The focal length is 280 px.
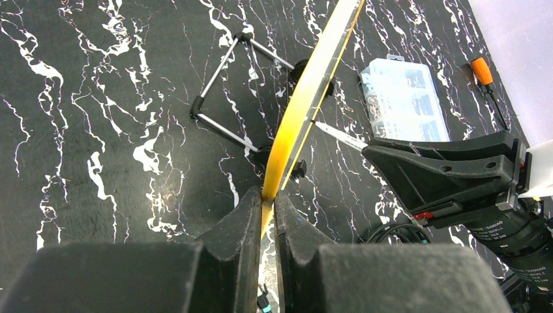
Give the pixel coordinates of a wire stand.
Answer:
(218,70)

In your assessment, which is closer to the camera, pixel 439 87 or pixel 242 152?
pixel 242 152

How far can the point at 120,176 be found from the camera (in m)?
0.307

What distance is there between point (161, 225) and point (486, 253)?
57.5cm

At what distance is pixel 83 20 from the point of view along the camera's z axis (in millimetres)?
329

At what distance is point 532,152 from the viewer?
239 millimetres

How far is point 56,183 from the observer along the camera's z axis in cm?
28.1

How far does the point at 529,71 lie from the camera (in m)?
0.682

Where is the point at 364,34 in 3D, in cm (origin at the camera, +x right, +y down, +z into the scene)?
(17.6, -23.5, 53.0)

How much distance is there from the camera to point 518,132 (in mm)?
677

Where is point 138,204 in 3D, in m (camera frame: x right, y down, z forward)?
(-0.145, 0.049, 0.307)

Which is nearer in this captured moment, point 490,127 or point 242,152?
point 242,152

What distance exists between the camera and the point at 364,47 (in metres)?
0.521

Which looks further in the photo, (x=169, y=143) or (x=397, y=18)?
(x=397, y=18)

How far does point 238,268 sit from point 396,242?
1.513 ft

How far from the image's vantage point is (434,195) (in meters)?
0.265

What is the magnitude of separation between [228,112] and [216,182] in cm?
9.6

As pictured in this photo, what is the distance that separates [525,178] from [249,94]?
0.311m
